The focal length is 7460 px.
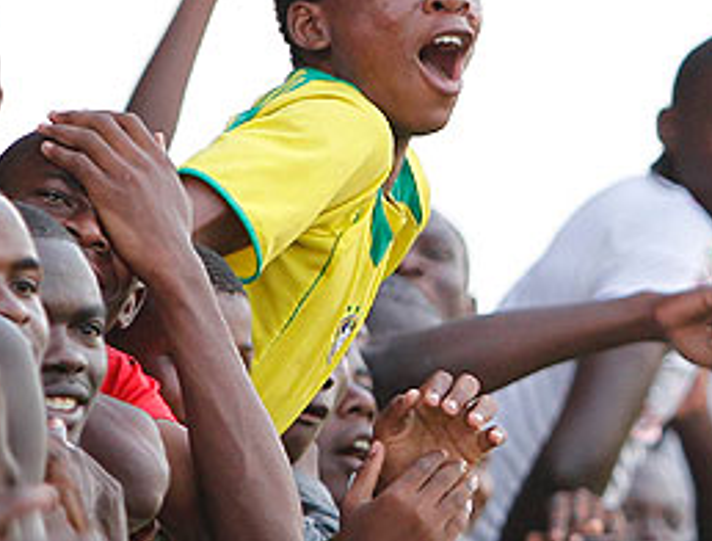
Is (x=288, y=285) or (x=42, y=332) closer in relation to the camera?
(x=42, y=332)

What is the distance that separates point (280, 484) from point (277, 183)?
3.54ft

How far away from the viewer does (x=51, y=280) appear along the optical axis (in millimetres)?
10507

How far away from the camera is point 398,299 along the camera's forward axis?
14.9 metres

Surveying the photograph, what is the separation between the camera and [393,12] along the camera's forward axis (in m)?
12.9

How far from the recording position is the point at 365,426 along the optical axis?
1349 centimetres

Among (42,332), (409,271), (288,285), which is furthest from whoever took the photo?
(409,271)

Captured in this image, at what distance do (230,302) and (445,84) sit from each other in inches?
58.4

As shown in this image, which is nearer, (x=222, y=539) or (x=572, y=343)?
(x=222, y=539)

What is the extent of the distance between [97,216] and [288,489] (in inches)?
18.9

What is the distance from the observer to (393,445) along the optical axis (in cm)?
1184

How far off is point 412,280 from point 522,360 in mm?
1776

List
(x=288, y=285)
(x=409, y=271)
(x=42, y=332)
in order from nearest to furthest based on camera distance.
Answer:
(x=42, y=332)
(x=288, y=285)
(x=409, y=271)

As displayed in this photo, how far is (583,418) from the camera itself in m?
14.5

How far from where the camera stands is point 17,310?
9998 millimetres

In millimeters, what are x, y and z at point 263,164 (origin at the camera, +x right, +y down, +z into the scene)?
(-145, -167, 11716)

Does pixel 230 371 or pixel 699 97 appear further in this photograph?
pixel 699 97

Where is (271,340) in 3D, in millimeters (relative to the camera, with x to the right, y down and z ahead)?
(-137, 115, 12163)

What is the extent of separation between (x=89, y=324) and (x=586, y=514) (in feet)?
12.1

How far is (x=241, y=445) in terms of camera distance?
10.6 meters

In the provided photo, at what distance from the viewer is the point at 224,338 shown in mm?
10624

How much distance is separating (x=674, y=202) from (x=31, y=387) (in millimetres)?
6304

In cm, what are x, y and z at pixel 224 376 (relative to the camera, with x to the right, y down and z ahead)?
(-19, 15, 1062)
